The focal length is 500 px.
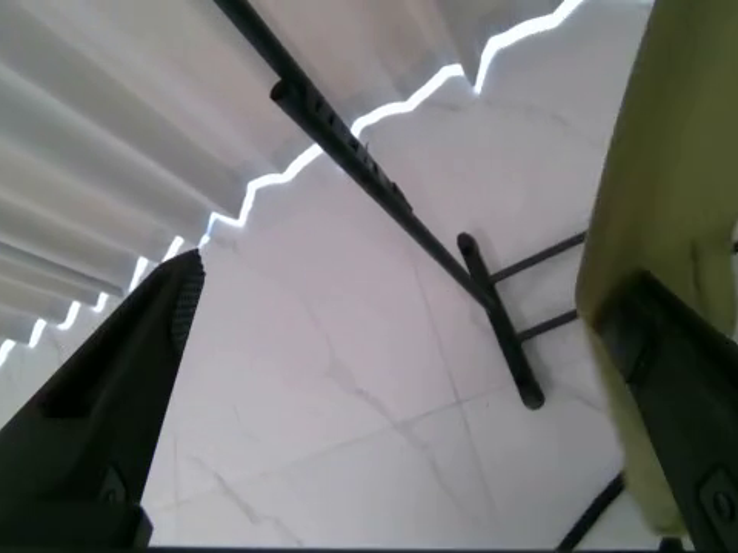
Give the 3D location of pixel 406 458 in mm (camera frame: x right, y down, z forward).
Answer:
(81, 386, 1056)

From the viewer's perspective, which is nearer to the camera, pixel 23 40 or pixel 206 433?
pixel 23 40

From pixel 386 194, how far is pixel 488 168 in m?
0.662

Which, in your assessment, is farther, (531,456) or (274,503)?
(274,503)

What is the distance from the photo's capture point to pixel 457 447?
3.334 ft

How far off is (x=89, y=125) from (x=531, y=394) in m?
1.154

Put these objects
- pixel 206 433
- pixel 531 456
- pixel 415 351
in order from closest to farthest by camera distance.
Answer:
1. pixel 531 456
2. pixel 415 351
3. pixel 206 433

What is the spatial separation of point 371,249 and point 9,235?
104.7cm

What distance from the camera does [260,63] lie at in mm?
1175

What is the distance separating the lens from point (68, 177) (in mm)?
1268

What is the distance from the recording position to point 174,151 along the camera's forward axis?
1.329m

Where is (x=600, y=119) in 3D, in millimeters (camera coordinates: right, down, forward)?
(516, -351, 1121)

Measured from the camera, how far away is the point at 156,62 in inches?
44.19

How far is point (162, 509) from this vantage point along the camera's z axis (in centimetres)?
130.5

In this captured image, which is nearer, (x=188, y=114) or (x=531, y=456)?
(x=531, y=456)

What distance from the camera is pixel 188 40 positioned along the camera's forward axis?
108.5cm

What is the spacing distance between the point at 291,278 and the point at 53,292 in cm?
89.6

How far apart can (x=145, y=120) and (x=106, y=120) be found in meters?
0.096

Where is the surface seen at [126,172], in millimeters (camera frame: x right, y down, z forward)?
(-655, -281, 1325)

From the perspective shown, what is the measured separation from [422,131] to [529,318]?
59.4 cm

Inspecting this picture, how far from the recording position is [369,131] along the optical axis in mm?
1420

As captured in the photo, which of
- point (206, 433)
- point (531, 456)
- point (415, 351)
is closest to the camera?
point (531, 456)

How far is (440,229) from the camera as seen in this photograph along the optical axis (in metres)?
1.220
